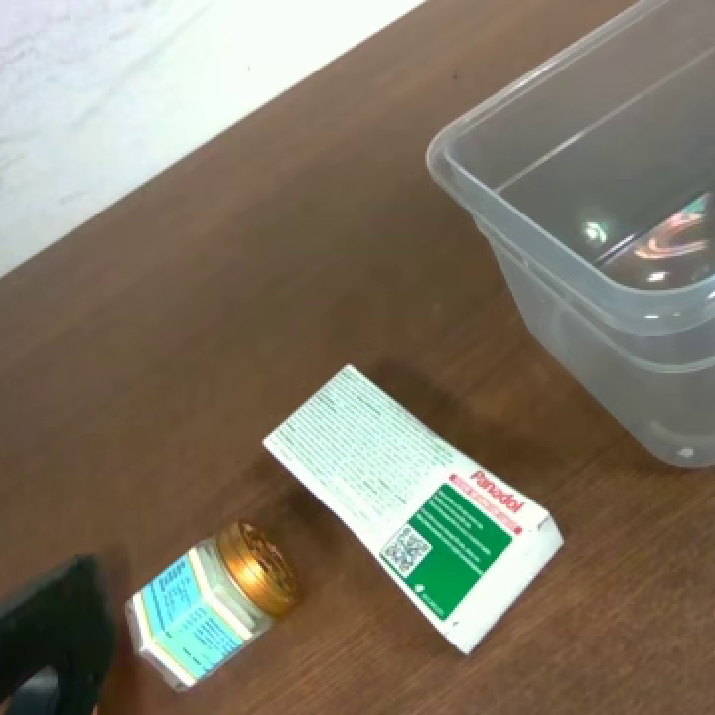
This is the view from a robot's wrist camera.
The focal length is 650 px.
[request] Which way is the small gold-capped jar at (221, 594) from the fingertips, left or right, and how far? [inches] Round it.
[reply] left by 3 inches
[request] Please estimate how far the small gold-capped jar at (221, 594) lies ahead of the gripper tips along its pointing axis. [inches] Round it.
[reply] 4 inches
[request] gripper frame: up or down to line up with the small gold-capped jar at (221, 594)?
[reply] down
